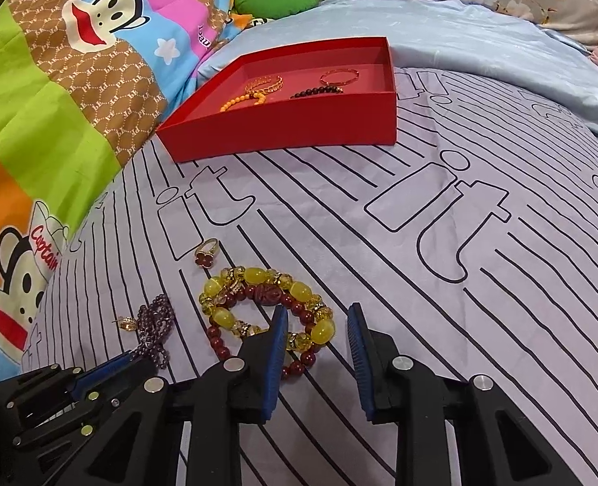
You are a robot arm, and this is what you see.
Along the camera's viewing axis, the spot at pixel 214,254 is 185 mm out.
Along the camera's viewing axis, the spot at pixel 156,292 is 179 mm out.
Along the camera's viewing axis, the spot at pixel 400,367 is 72 mm out.
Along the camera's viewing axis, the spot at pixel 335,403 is 113 mm out.
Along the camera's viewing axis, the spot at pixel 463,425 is 56 mm out.
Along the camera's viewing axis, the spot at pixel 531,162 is 163 mm out.
